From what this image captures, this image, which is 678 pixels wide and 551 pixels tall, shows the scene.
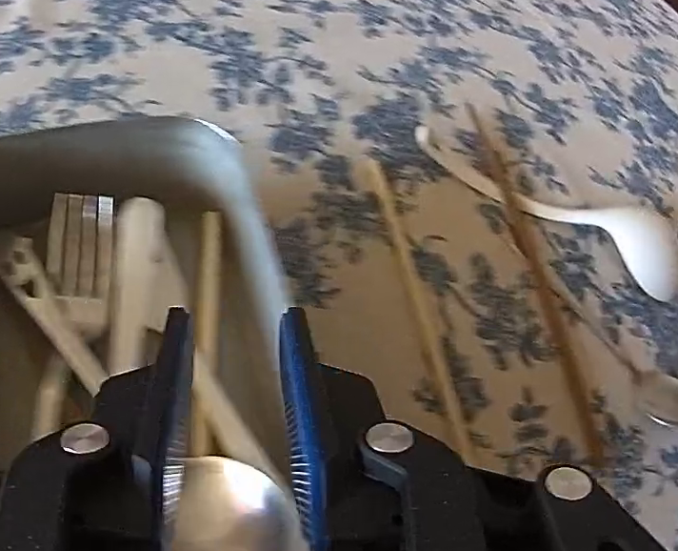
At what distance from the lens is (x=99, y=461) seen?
77 millimetres

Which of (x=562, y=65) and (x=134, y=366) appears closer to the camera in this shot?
(x=134, y=366)

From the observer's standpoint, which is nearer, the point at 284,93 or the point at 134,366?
the point at 134,366

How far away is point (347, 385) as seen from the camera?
0.101m

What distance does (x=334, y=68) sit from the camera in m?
0.331

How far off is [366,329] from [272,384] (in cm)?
4.7

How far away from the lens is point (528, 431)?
0.230 meters

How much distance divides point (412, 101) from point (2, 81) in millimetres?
237

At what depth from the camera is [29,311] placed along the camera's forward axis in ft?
0.643

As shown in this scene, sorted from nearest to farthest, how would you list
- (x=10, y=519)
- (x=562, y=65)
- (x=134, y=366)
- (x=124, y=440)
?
(x=10, y=519), (x=124, y=440), (x=134, y=366), (x=562, y=65)

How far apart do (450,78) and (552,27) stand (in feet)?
0.478

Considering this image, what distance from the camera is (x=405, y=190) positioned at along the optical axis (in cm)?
28.9

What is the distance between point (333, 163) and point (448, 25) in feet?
0.571

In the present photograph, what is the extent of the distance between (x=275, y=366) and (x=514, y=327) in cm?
11.0

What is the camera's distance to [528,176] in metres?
0.313

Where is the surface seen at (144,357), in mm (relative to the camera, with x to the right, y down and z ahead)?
(-68, 30, 200)

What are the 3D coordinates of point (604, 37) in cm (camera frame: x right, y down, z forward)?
(23.4, -18.8, 43.3)

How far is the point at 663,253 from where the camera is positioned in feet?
0.894

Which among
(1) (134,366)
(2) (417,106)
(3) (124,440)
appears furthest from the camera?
(2) (417,106)

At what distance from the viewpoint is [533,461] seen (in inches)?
8.79

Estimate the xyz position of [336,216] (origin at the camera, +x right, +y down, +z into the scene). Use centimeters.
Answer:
(-0.1, -2.7, 27.0)

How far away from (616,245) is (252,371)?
208 millimetres

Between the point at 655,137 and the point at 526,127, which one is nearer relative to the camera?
the point at 526,127
